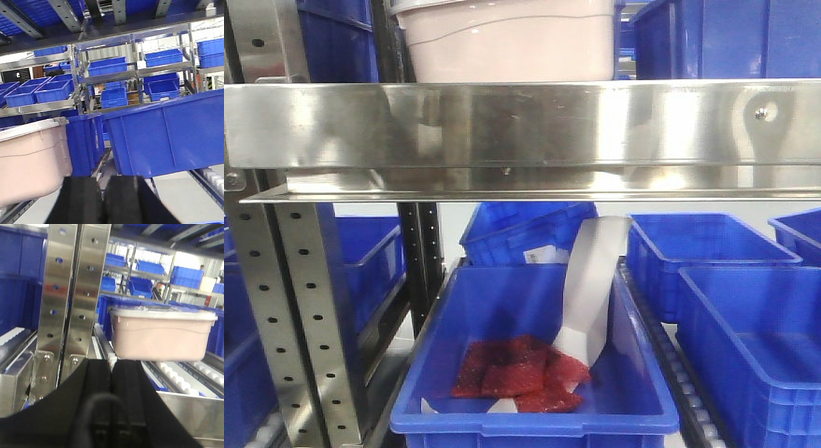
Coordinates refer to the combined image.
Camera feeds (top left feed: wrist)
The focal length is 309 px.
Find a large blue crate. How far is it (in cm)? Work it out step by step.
Position in the image: (199, 129)
Endpoints: (200, 92), (215, 165)
Span in pixels = sqrt((215 - 200)^2 + (165 - 92)^2) = 75 px
Real span ≈ 16.6 cm
Depth = focal length * real span / span in pixels = 309 * 16.6 / 75 = 68.4 cm
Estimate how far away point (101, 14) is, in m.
1.093
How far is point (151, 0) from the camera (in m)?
1.009
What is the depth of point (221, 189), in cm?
57.3
